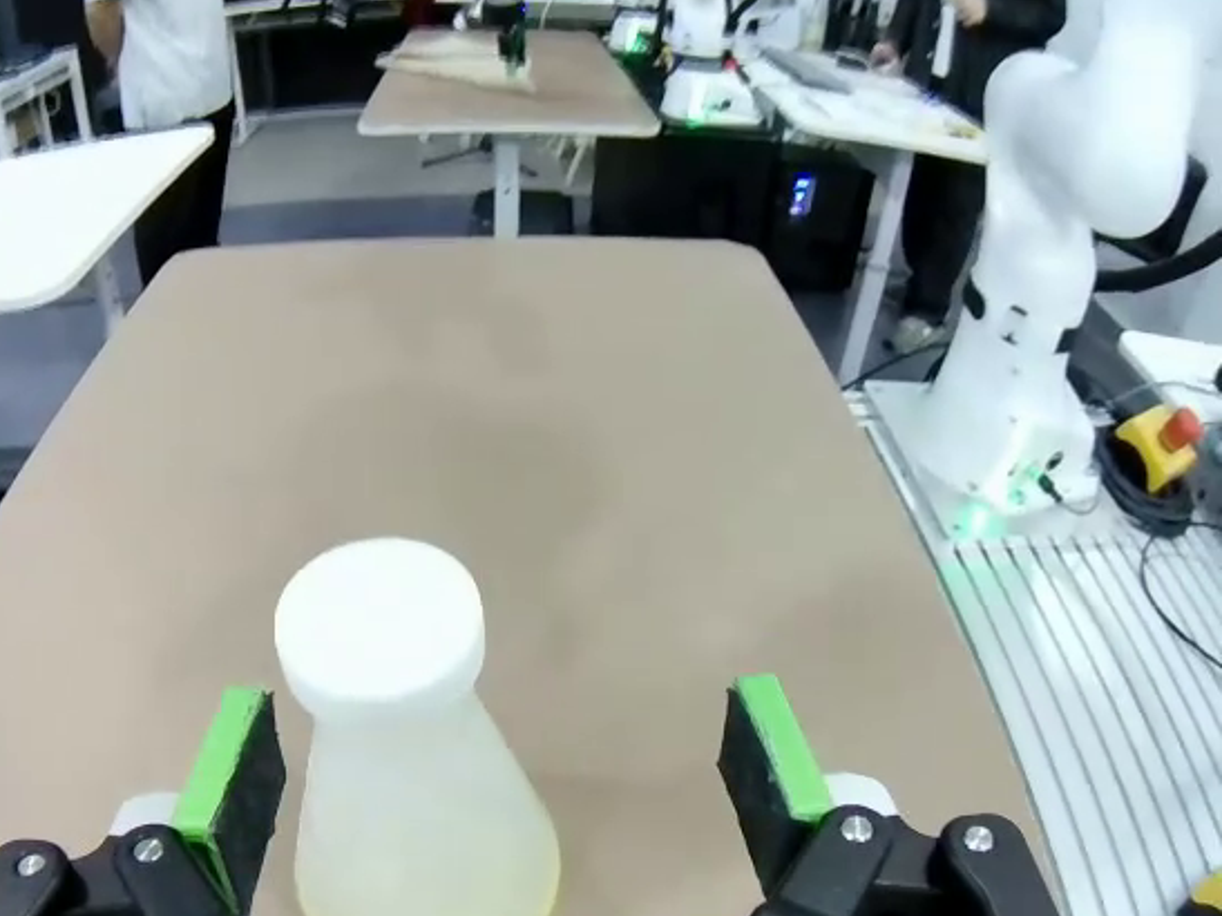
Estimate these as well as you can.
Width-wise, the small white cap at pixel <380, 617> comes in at 5.1 centimeters.
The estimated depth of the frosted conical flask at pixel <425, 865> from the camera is 21.9 centimeters.
